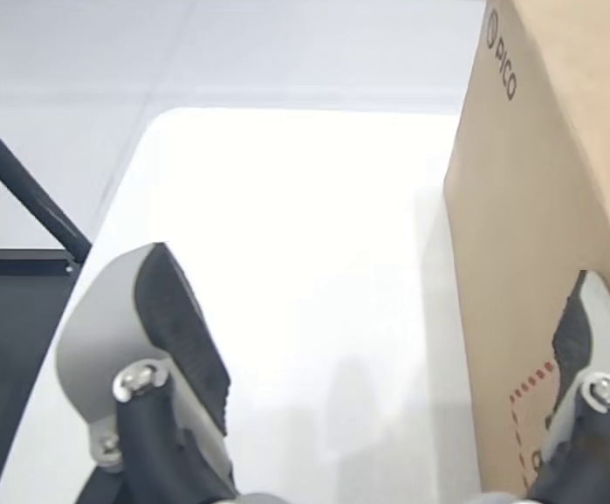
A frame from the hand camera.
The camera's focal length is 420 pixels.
The spot at pixel (480, 291) — depth, in centimeters? Format: JSON
Answer:
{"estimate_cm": 21.4}
In this picture, how far from the camera is the spot at pixel (373, 57), in centimeters? Format: JSON
Answer:
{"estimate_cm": 149.4}
How much distance separates the camera from the spot at pixel (468, 219), in centimeters? Format: JSON
Answer:
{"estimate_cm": 24.0}
Work out whether the spot at pixel (304, 452) or the spot at pixel (2, 306) is the more distant one. Format: JSON
Answer:
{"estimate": "spot at pixel (2, 306)"}
